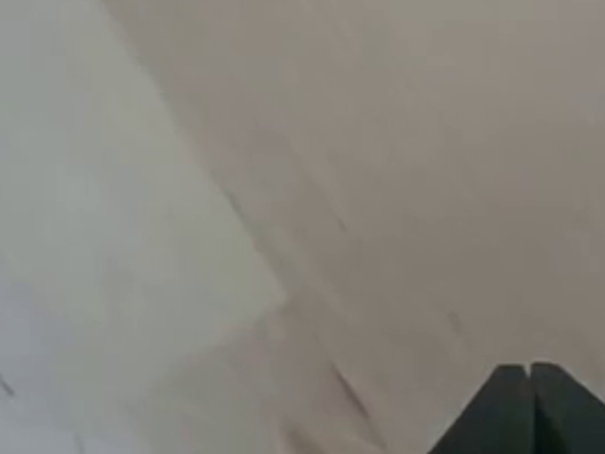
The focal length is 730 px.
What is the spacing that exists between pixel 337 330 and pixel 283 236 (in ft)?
0.072

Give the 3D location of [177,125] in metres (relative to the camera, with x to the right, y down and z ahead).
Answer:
(-0.024, -0.020, 0.158)

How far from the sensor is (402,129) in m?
0.144

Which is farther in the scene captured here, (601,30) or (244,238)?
(244,238)

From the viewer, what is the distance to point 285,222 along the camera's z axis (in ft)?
0.499

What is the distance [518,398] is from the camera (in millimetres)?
84

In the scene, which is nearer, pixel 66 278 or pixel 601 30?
pixel 601 30

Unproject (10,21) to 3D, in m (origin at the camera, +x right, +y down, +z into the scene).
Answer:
(-0.057, -0.041, 0.167)

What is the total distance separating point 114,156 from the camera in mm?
162

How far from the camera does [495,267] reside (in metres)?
0.139

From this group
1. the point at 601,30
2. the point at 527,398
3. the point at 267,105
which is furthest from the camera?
the point at 267,105

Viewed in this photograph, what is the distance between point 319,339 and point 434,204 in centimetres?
3.7

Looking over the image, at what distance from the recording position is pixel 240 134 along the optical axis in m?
0.154

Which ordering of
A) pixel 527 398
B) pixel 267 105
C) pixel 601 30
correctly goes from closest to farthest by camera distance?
1. pixel 527 398
2. pixel 601 30
3. pixel 267 105

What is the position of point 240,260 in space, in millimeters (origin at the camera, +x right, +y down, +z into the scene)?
(-12, 7, 156)

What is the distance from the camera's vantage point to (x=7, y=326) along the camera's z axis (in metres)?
0.173

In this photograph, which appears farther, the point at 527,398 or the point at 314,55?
the point at 314,55

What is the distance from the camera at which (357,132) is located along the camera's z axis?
0.146m

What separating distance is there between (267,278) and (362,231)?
2.2 centimetres

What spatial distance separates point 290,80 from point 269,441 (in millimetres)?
74

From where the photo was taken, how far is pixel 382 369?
148 mm
